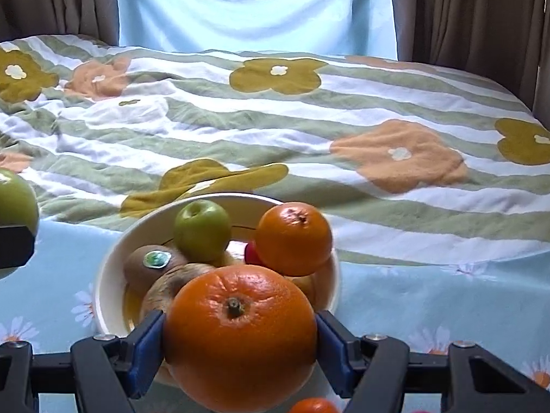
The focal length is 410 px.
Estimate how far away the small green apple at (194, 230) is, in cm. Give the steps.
Physical size ~ 5.1 cm
Endpoints: (173, 227), (231, 236)
Size in the image = sqrt((231 - 173)**2 + (236 - 227)**2) = 59 px
Distance = focal length * physical size / size in the image = 410 * 5.1 / 59 = 35.4 cm
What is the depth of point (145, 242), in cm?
37.2
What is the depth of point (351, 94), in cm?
98.0
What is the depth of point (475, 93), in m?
0.994
